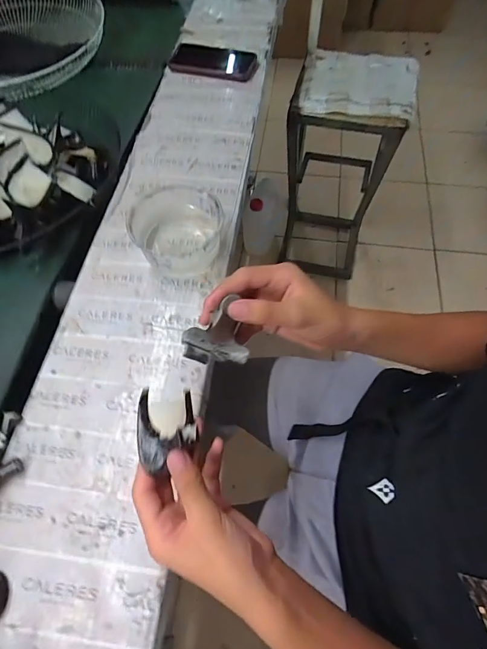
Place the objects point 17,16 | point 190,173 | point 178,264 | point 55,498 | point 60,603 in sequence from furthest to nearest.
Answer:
point 17,16
point 190,173
point 178,264
point 55,498
point 60,603

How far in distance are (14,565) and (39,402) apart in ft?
0.515

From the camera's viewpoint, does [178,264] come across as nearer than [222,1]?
Yes

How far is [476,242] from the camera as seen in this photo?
1489 mm

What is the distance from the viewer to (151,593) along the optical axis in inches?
13.12

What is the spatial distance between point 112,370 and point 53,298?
0.171 metres

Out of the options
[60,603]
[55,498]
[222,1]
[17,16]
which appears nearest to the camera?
[60,603]

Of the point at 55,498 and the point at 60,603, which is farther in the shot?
the point at 55,498

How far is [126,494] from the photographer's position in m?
0.372

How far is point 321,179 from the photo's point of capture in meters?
1.709

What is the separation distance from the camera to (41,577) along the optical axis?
0.341 m

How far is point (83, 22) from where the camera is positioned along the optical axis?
0.920 meters

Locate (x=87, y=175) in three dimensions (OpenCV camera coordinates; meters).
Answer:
(-0.260, -0.249, 0.615)

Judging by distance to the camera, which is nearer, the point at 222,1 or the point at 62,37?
the point at 222,1

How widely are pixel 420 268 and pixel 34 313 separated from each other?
142.4 cm

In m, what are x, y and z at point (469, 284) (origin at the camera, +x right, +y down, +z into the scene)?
(0.883, -0.155, 1.441)

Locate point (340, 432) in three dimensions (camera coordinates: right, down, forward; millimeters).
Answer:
(120, 134, 457)

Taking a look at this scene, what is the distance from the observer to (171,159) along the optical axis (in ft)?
1.933

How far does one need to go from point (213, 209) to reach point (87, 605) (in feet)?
1.440

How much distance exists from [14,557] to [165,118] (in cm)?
65.1

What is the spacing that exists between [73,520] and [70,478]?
39 mm

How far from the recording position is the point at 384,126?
0.935m

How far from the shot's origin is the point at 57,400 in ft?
1.371
